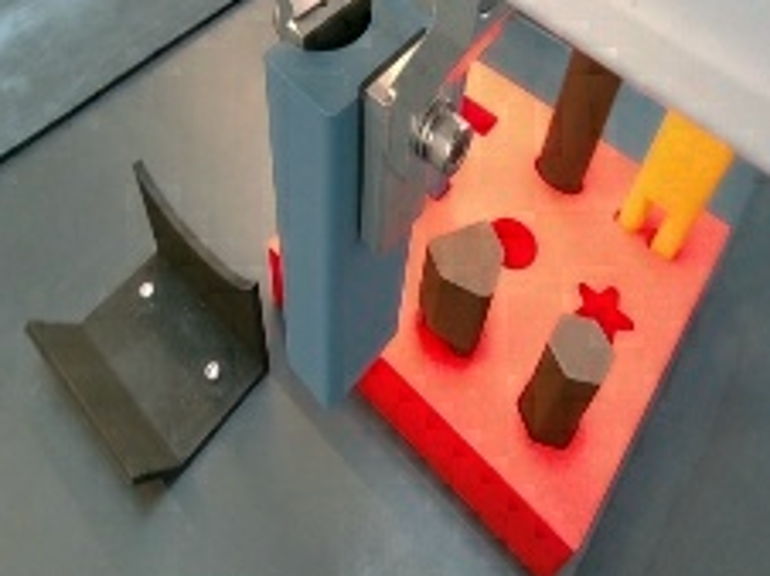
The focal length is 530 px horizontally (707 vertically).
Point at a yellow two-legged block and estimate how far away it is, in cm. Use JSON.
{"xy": [686, 165], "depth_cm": 31.9}
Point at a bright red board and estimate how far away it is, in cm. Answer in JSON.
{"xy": [461, 417], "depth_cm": 30.2}
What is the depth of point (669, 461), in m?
0.32
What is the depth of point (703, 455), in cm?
30.6
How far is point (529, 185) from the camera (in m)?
0.39
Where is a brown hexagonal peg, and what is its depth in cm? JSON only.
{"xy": [461, 270], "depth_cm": 28.6}
